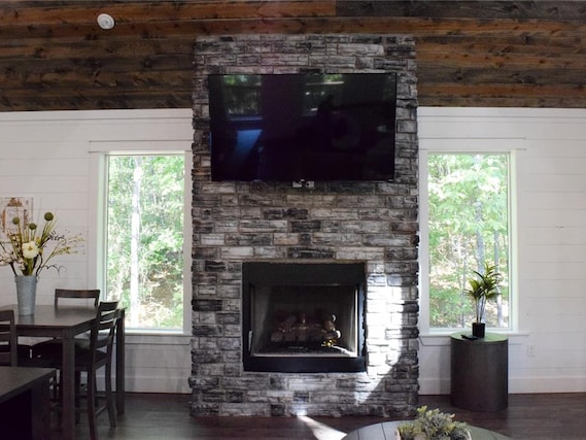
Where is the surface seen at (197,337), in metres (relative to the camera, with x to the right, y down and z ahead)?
(-0.79, 0.97, 3.84)

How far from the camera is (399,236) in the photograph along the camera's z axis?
12.5ft

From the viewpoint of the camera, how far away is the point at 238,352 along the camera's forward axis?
381cm

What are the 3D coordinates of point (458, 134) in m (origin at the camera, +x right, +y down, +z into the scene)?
(1.57, -0.81, 4.34)

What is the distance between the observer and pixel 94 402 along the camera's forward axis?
332 centimetres

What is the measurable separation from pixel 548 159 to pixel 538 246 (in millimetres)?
843

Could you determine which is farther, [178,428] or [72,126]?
[72,126]

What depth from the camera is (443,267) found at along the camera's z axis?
175 inches

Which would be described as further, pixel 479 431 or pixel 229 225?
pixel 229 225

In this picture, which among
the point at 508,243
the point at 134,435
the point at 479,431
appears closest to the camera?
the point at 479,431

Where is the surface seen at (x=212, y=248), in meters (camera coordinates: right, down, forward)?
(-0.67, 0.24, 3.87)

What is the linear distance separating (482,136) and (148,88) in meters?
3.16

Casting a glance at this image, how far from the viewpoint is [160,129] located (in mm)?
4451

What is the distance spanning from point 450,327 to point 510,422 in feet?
3.46

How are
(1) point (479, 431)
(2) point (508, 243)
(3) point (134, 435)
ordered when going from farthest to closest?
(2) point (508, 243)
(3) point (134, 435)
(1) point (479, 431)

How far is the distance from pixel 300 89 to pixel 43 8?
2.23 metres

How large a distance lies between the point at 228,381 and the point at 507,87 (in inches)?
142

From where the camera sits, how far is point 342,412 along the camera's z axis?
12.2 ft

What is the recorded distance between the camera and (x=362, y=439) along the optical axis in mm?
2336

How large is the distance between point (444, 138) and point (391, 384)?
90.3 inches

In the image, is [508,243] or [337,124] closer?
[337,124]

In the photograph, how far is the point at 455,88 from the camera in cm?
421

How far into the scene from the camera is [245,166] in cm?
376
